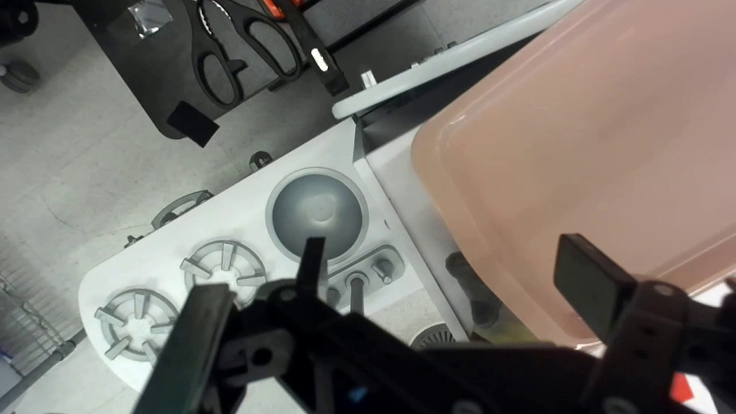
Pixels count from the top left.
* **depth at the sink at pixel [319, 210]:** 68.7 centimeters.
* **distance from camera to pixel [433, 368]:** 8.1 centimeters.
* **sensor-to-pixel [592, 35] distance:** 18.7 centimeters.
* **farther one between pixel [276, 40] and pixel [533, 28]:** Pixel [276, 40].
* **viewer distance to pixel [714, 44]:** 18.7 centimeters.
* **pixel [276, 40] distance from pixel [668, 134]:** 29.8 centimeters.
